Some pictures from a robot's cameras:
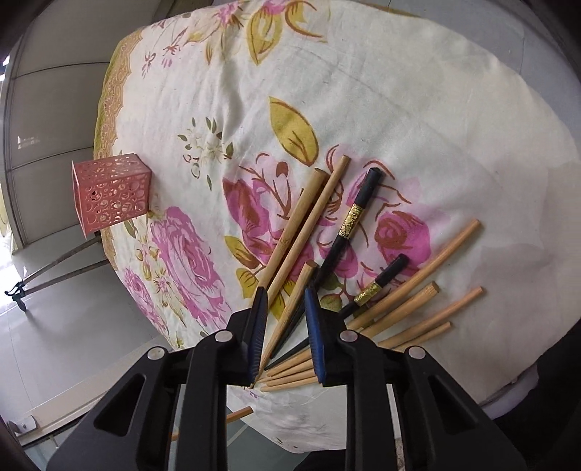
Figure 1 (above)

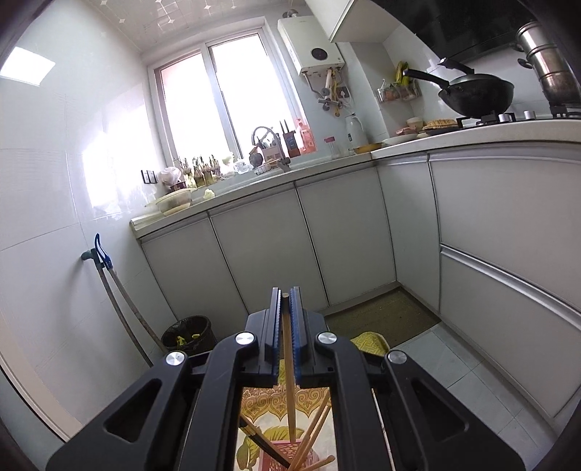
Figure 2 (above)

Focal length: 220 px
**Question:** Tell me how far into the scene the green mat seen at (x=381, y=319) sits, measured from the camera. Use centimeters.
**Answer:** About 99.2 cm from the camera.

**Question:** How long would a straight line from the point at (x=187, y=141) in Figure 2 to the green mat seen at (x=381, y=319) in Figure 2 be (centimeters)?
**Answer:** 176.7 cm or so.

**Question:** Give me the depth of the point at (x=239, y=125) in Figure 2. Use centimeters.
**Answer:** About 149.9 cm.

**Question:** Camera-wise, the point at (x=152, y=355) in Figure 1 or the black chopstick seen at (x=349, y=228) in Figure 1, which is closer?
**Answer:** Closer: the point at (x=152, y=355) in Figure 1

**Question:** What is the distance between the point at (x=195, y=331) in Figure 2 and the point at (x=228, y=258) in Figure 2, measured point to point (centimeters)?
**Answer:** Somewhere around 40.8 cm.

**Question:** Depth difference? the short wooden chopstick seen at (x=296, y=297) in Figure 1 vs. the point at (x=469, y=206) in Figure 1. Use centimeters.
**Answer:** 7.8 cm more distance.

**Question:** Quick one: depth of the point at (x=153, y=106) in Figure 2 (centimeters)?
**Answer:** The camera is 135.3 cm from the point at (x=153, y=106) in Figure 2.

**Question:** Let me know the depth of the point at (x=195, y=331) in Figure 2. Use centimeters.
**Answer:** Approximately 96.8 cm.

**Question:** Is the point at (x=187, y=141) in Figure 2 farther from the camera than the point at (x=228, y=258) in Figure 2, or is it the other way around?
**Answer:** The point at (x=187, y=141) in Figure 2 is the farther one.

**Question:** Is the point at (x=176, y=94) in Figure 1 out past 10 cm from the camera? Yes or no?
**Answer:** Yes

